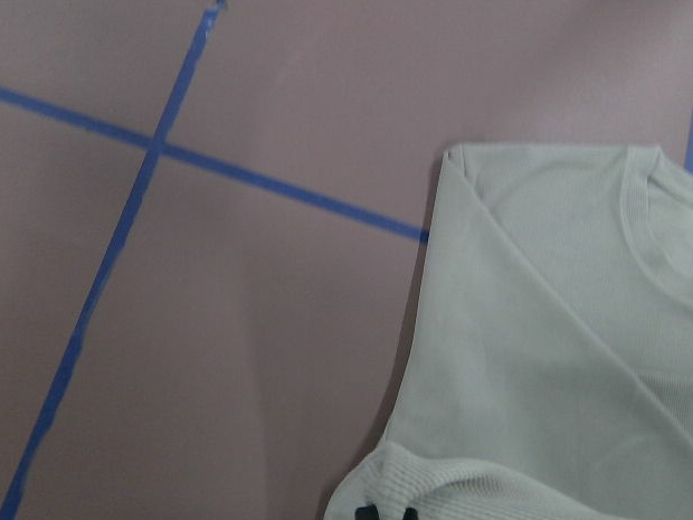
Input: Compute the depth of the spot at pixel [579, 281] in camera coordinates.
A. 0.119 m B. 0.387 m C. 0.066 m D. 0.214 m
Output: B
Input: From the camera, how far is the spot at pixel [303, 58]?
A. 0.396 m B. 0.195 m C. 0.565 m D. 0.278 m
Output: A
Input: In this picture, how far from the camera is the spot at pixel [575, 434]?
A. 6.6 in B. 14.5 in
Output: B
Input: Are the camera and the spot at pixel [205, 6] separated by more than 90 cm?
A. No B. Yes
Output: A
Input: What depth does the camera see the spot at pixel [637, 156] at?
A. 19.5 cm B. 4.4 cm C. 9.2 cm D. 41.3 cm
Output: D
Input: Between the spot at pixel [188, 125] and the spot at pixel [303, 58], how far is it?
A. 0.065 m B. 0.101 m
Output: B
